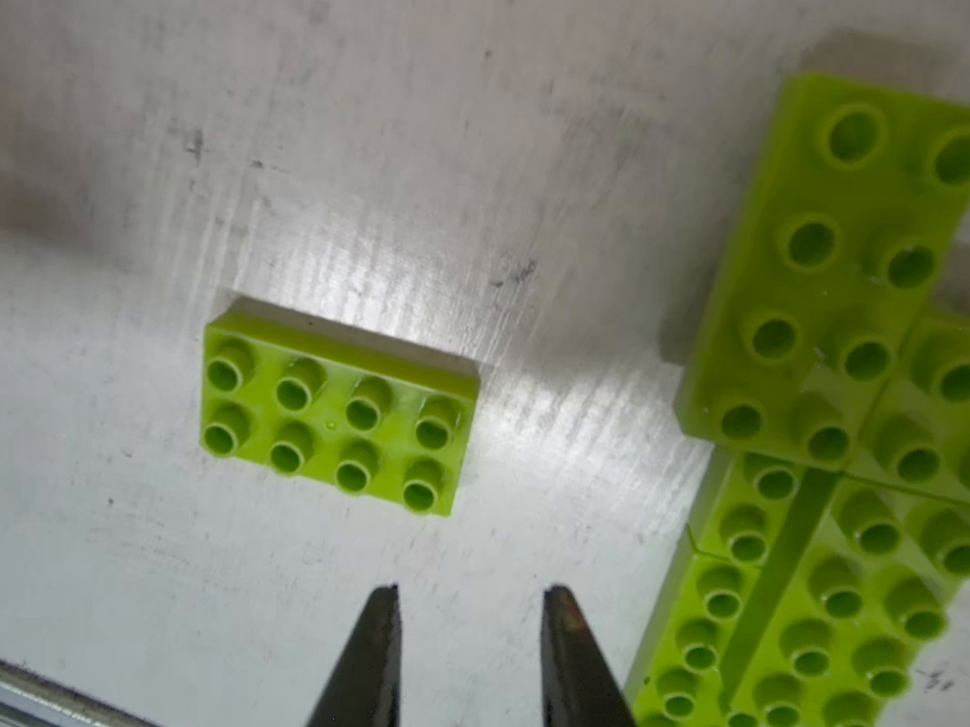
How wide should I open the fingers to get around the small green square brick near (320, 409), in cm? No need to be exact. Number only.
3
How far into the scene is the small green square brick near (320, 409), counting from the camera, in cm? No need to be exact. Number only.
13
